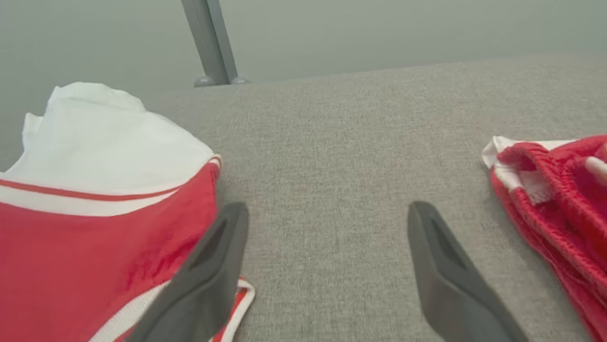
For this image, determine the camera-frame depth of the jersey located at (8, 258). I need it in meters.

0.199

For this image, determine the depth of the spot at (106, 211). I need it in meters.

0.216

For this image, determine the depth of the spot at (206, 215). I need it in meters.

0.190

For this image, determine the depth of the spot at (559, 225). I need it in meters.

0.175

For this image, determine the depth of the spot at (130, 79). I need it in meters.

0.708

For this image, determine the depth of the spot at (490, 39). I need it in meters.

0.613

